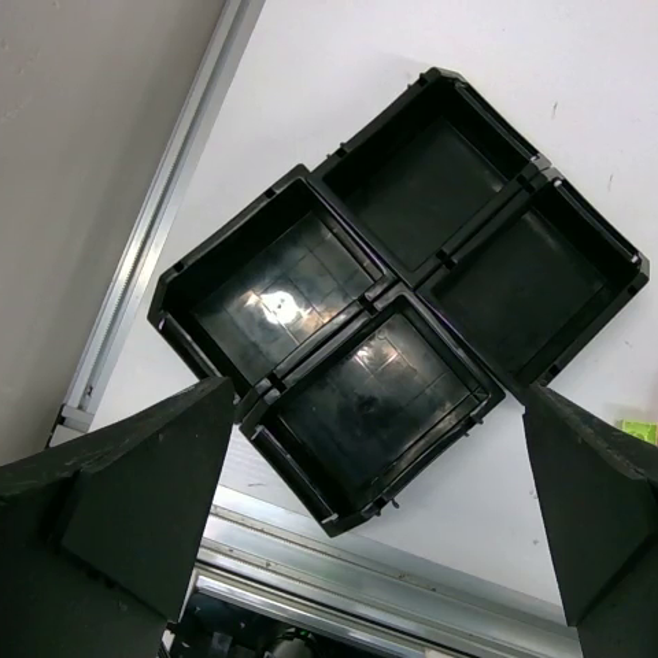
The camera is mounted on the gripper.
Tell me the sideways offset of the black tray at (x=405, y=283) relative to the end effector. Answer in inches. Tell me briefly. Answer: About 0.4 in to the right.
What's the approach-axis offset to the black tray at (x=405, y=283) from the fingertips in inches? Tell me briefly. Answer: It's 8.2 in.
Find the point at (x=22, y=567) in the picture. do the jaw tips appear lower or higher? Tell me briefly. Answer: The jaw tips are higher in the picture.
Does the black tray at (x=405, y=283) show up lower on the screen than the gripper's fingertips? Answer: No.
